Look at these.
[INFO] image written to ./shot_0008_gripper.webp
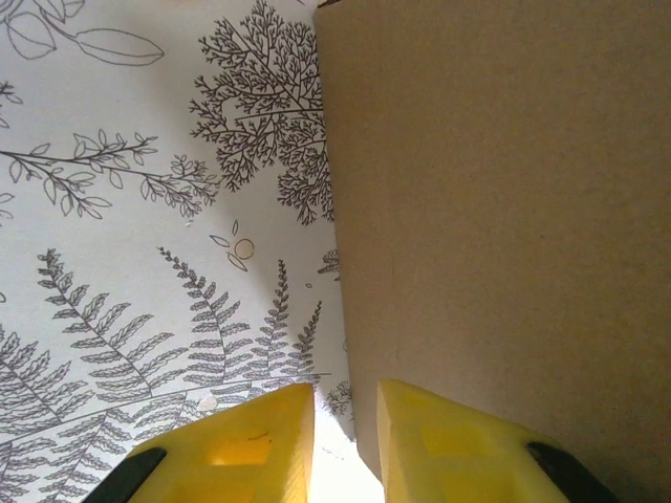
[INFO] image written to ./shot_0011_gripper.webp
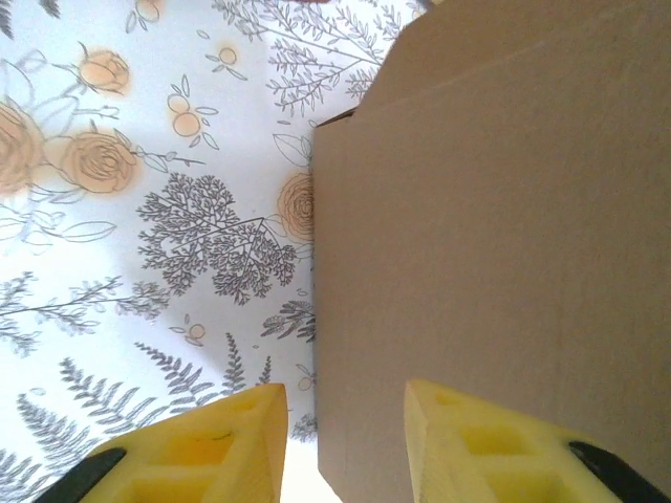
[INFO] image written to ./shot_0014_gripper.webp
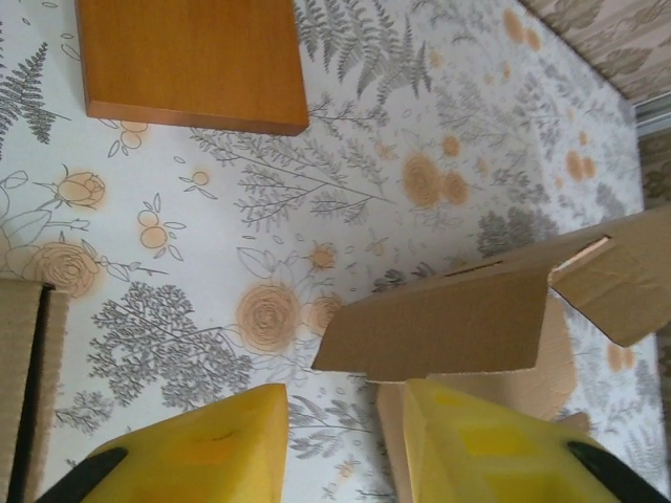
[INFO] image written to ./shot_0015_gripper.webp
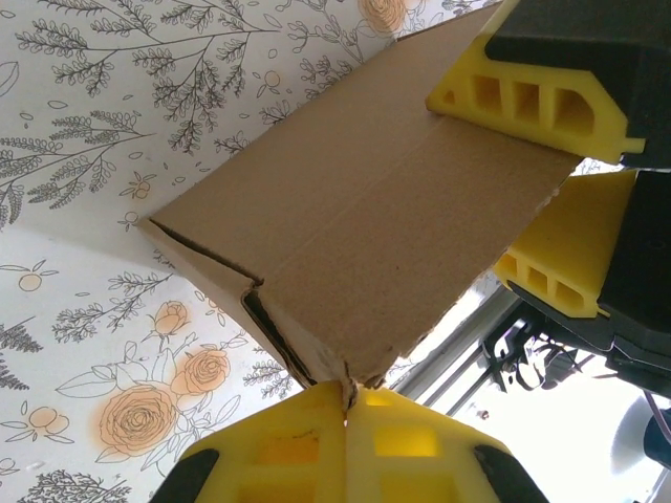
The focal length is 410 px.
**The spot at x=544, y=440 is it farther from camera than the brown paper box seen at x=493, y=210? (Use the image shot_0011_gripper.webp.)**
no

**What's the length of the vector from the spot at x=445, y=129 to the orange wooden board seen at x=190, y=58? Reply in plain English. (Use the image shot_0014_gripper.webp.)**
roughly 22.7 cm

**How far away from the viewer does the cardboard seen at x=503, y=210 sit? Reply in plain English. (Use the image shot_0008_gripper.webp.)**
Maybe 8.9 cm.

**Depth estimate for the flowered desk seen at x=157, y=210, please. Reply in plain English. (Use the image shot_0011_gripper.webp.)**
19.3 cm, roughly.

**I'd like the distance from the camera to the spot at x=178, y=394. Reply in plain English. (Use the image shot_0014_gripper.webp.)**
Approximately 20.8 cm.

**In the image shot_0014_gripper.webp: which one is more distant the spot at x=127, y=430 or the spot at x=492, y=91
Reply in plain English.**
Farther: the spot at x=492, y=91

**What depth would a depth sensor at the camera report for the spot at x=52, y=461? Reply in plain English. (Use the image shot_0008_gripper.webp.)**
Somewhere near 11.8 cm.

